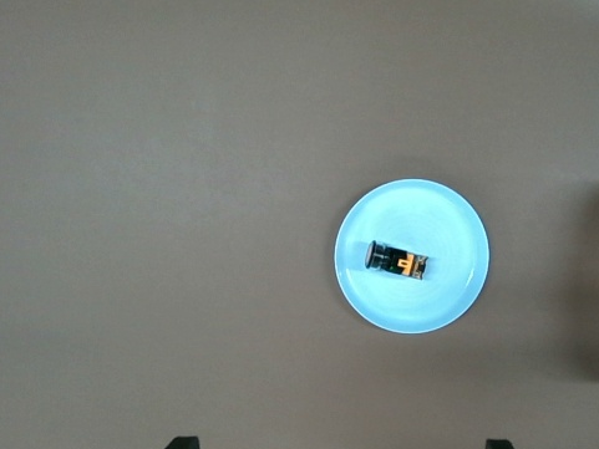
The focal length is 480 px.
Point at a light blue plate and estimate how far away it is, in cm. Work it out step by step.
Pixel: (422, 217)
Endpoints: (334, 256), (488, 256)
Apparent size = 488 - 334 = 154 px
Actual size ≈ 18.7 cm
Depth = focal length · actual size / apparent size = 480 · 18.7 / 154 = 58.3 cm
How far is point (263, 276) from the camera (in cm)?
59.5
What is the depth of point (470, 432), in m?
0.63
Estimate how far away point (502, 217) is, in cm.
59.5
